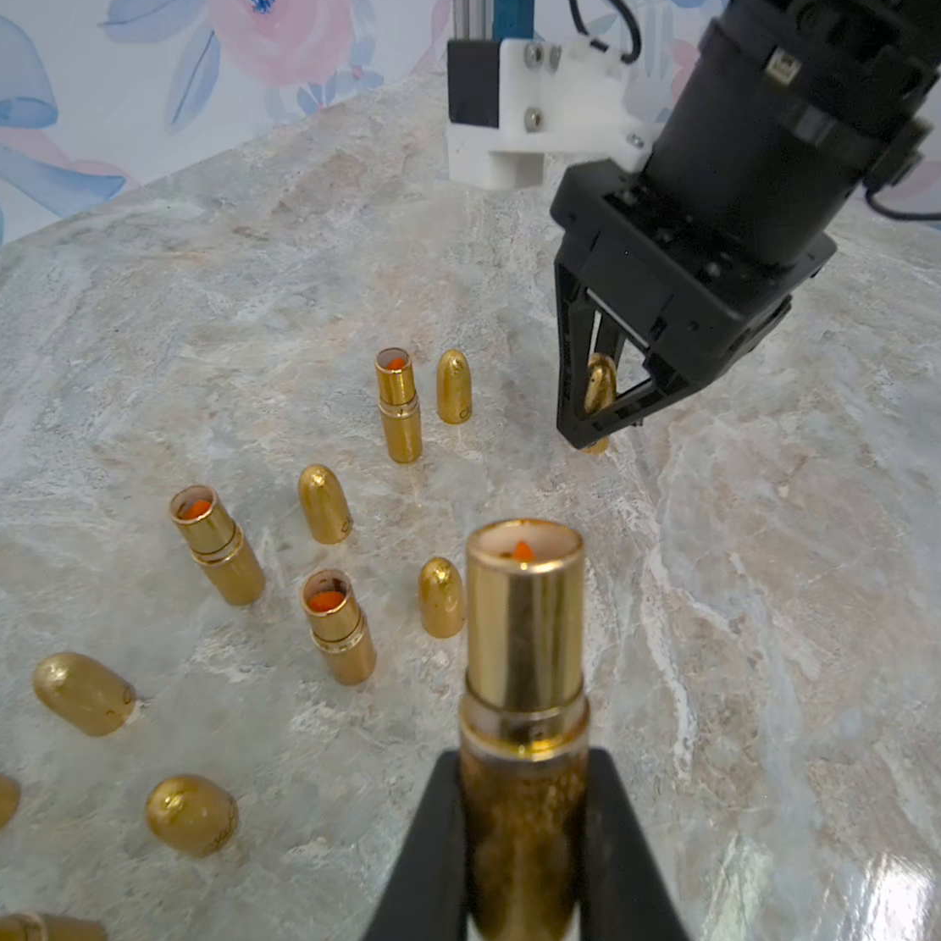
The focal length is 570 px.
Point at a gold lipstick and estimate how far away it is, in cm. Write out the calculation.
Position in the image: (523, 707)
Opposite edges: (460, 733), (586, 735)
Span in pixels = √((586 − 460)² + (735 − 733)²) = 126 px
Real span ≈ 1.6 cm
Depth = focal length × real span ÷ span in pixels = 570 × 1.6 ÷ 126 = 7.2 cm
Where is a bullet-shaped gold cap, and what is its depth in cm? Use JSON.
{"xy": [82, 689], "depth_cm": 19.6}
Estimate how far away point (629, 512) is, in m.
0.287
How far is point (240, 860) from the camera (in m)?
0.192
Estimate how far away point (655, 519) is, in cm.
28.6
